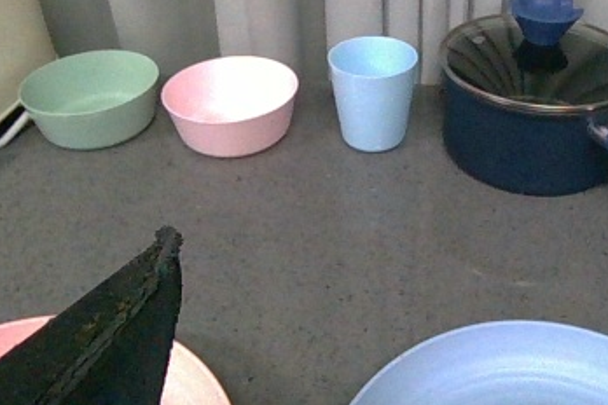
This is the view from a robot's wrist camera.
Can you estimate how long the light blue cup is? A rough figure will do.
Approximately 10 centimetres

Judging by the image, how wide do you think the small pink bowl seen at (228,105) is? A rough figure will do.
Approximately 11 centimetres

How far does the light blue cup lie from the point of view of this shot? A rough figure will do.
Approximately 58 centimetres

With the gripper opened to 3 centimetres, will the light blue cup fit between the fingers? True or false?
False

